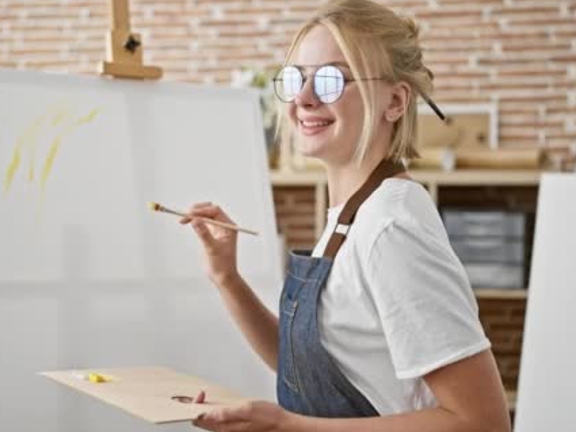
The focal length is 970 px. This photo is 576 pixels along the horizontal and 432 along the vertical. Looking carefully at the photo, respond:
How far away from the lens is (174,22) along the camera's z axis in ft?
15.0

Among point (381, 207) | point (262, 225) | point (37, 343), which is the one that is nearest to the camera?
point (381, 207)

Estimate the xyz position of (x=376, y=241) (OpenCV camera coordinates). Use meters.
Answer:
(0.12, 0.03, 1.29)

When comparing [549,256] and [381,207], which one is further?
[549,256]

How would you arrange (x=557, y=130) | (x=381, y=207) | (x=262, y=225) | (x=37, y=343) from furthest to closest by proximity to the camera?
(x=557, y=130)
(x=262, y=225)
(x=37, y=343)
(x=381, y=207)

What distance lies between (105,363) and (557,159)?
2.91 meters

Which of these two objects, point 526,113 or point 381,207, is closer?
point 381,207

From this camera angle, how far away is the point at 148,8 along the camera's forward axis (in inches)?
180

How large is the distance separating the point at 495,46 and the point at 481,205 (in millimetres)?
704

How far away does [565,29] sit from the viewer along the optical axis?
4.26m

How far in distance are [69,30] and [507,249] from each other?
231 centimetres

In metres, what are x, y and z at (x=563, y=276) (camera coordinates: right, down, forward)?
(0.58, 0.13, 2.05)

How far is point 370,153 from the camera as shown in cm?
144

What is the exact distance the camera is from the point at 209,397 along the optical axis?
1428 millimetres

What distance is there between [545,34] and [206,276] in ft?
8.96

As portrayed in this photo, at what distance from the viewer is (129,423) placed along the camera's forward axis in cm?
190

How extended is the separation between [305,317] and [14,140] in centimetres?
75

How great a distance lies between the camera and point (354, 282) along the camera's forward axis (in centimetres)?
132

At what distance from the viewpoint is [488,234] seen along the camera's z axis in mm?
3873

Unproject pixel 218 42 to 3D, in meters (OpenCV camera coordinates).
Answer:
(-0.32, -0.82, 4.53)

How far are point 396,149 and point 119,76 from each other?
0.78 meters

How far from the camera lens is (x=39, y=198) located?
1.85 meters

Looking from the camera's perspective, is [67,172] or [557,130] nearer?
[67,172]
